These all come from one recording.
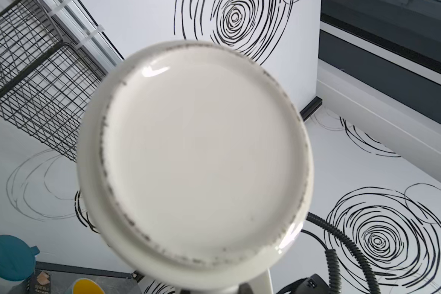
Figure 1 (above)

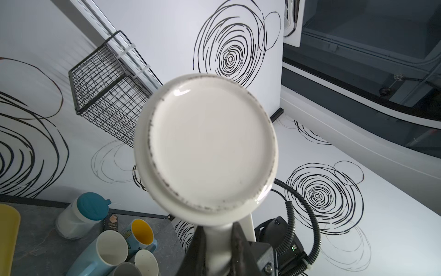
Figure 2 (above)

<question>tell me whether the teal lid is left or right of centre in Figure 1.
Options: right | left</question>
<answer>left</answer>
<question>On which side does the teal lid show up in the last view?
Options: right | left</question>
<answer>left</answer>
